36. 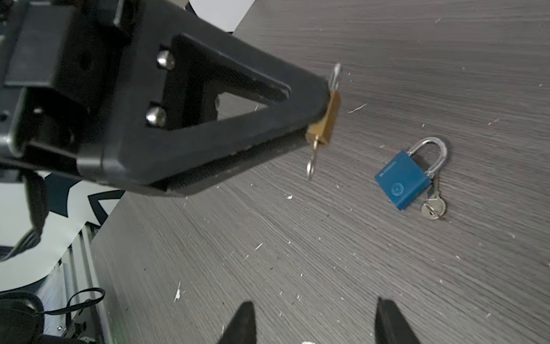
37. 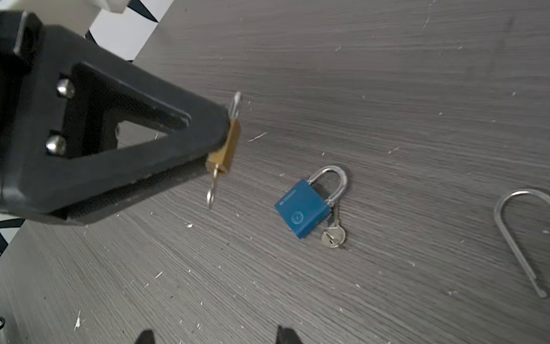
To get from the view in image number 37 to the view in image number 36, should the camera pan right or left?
Left

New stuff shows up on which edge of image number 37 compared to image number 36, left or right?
Right

